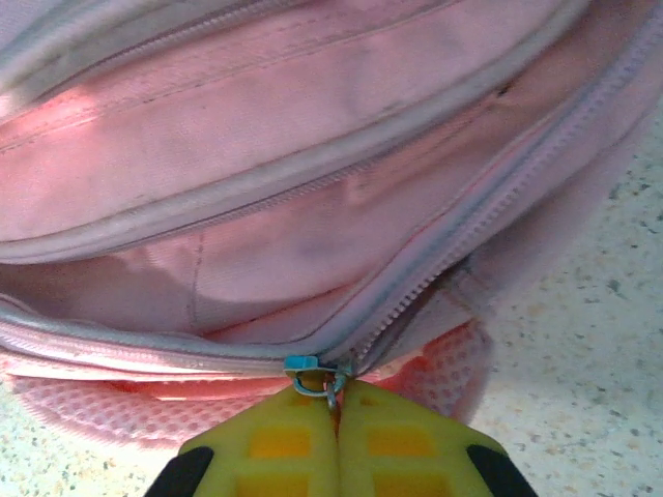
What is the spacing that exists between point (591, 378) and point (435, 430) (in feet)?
0.314

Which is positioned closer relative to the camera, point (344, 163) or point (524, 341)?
point (344, 163)

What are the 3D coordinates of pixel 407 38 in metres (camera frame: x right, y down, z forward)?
(0.021, -0.060, 0.113)

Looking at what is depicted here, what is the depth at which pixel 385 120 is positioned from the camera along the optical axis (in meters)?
0.116

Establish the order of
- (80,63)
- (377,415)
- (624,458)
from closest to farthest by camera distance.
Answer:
(377,415) < (80,63) < (624,458)

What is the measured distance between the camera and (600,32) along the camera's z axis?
0.118m

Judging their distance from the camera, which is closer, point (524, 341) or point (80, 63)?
point (80, 63)

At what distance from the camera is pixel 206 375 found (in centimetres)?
10.7

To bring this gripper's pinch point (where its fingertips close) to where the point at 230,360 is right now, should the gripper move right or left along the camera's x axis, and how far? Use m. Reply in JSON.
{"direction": "left", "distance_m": 0.026}

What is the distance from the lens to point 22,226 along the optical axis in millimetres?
117

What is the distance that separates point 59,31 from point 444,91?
10.3cm

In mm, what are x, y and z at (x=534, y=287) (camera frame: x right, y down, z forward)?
(69, 12, 139)

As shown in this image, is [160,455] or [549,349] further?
[549,349]

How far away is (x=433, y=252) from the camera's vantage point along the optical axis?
10.7cm

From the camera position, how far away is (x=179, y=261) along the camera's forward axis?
123 millimetres

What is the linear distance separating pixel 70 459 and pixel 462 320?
0.575 ft

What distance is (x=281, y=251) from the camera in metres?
0.121

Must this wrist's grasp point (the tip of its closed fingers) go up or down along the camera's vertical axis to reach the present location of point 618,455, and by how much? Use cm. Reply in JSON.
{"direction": "down", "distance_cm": 3.1}

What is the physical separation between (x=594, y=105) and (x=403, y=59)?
0.190 feet

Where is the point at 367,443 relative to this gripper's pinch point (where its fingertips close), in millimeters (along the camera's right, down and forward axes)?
(4, -4, -27)

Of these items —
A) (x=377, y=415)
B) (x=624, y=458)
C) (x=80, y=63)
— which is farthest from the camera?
(x=624, y=458)

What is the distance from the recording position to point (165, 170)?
113 millimetres

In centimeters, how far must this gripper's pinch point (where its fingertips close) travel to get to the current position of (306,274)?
3.9

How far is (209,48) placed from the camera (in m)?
0.109

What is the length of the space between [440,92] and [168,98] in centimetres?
7.7

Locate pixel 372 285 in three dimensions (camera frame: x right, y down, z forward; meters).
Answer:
(0.010, 0.008, 0.105)
